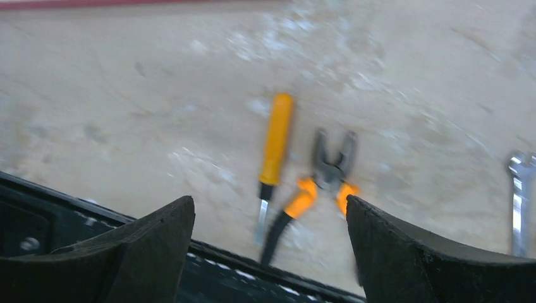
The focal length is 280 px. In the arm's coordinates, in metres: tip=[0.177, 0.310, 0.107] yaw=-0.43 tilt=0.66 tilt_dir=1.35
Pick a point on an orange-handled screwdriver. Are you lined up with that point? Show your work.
Orange-handled screwdriver: at (276, 139)
Where the gripper would land, going straight down: (287, 168)
Error right in the image ~ -0.008 m
Error up in the image ~ 0.026 m
Image right, in the arm's axes = (cos(yaw), sin(yaw)) = (cos(-0.43), sin(-0.43)) = (0.909, -0.417)
Image up, in the arm's axes = (-sin(yaw), cos(yaw)) = (0.417, 0.909)
Move = error right * image right + error up * image up = -0.008 * (0.909, -0.417) + 0.026 * (0.417, 0.909) = (0.004, 0.027) m
Goal = tip + move = (0.177, 0.310) + (0.004, 0.027) = (0.181, 0.337) m
Distance to move = sqrt(0.004**2 + 0.027**2) = 0.027 m
Lined up (within 0.02 m)? 0.027 >= 0.02, so no
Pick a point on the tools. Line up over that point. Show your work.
Tools: at (262, 216)
Where the gripper would land, going straight down: (287, 168)
Error right in the image ~ -0.022 m
Error up in the image ~ -0.045 m
Image right, in the arm's axes = (cos(yaw), sin(yaw)) = (cos(-0.43), sin(-0.43)) = (0.909, -0.417)
Image up, in the arm's axes = (-sin(yaw), cos(yaw)) = (0.417, 0.909)
Move = error right * image right + error up * image up = -0.022 * (0.909, -0.417) + (-0.045) * (0.417, 0.909) = (-0.039, -0.032) m
Goal = tip + move = (0.177, 0.310) + (-0.039, -0.032) = (0.138, 0.278) m
Distance to move = sqrt((-0.039)**2 + (-0.032)**2) = 0.050 m
Already lined up (within 0.02 m)? 0.050 >= 0.02, so no
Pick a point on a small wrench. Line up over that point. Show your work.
Small wrench: at (521, 190)
Where the gripper would land, going straight down: (287, 168)
Error right in the image ~ 0.185 m
Error up in the image ~ -0.013 m
Image right, in the arm's axes = (cos(yaw), sin(yaw)) = (cos(-0.43), sin(-0.43)) = (0.909, -0.417)
Image up, in the arm's axes = (-sin(yaw), cos(yaw)) = (0.417, 0.909)
Move = error right * image right + error up * image up = 0.185 * (0.909, -0.417) + (-0.013) * (0.417, 0.909) = (0.163, -0.089) m
Goal = tip + move = (0.177, 0.310) + (0.163, -0.089) = (0.340, 0.221) m
Distance to move = sqrt(0.163**2 + (-0.089)**2) = 0.186 m
Already lined up (within 0.02 m)? 0.186 >= 0.02, so no
